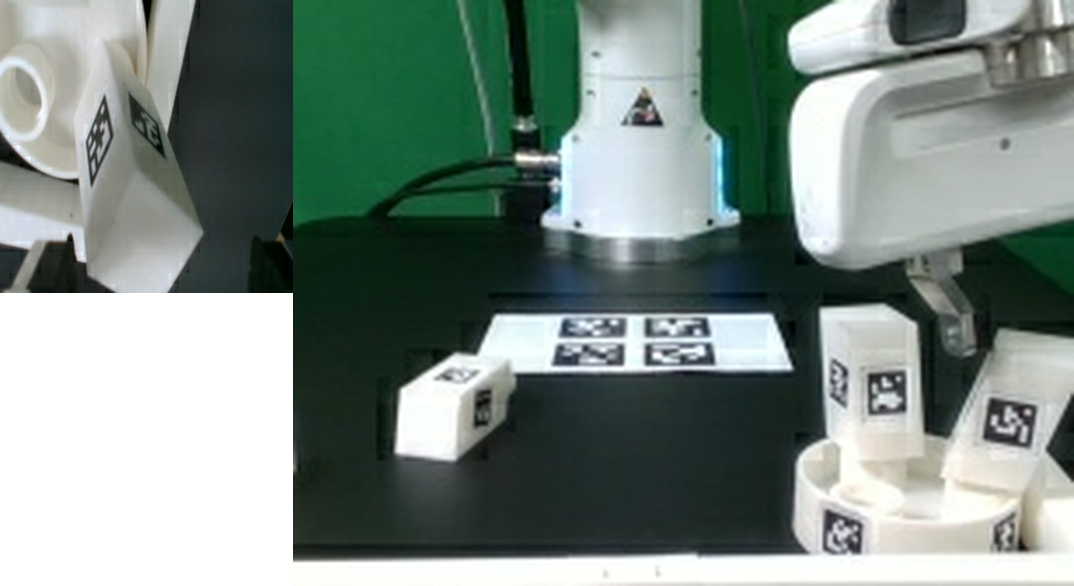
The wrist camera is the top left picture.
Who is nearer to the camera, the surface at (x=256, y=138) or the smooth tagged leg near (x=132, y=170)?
The smooth tagged leg near (x=132, y=170).
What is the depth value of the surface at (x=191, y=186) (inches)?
Roughly 8.0 in.
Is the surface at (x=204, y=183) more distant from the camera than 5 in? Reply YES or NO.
YES.
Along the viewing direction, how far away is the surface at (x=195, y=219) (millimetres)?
Roughly 89 mm.
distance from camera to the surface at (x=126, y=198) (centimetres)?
Roughly 8.0 cm.
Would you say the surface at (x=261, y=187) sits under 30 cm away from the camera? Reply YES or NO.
YES.
